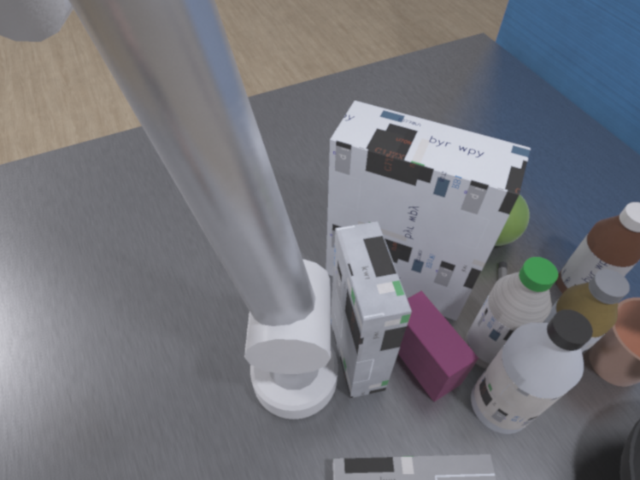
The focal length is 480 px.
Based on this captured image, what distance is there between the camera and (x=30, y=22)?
0.298 meters

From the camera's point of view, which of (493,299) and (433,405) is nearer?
(493,299)

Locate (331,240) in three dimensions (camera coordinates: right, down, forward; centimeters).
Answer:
(1.4, 0.1, 55.4)

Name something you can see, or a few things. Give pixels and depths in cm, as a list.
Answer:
- bottle [609,246]: 51.3 cm
- box [366,307]: 38.0 cm

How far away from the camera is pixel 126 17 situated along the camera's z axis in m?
0.179

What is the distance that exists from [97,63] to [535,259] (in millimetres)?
2083

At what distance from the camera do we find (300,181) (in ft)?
2.348

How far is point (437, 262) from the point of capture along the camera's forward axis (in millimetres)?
506

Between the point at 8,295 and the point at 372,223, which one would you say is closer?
the point at 372,223

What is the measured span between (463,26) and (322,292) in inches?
86.63

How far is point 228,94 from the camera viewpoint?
0.222 m

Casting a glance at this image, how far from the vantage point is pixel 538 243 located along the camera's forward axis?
2.123 ft

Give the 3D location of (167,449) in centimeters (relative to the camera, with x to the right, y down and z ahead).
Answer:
(-15.5, 21.3, 48.3)

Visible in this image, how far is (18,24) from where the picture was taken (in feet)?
0.982

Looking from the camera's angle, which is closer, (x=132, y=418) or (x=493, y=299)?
(x=493, y=299)

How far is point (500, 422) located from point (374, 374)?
136mm

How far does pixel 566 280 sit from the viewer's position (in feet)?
1.924

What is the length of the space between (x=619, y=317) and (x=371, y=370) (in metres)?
0.290
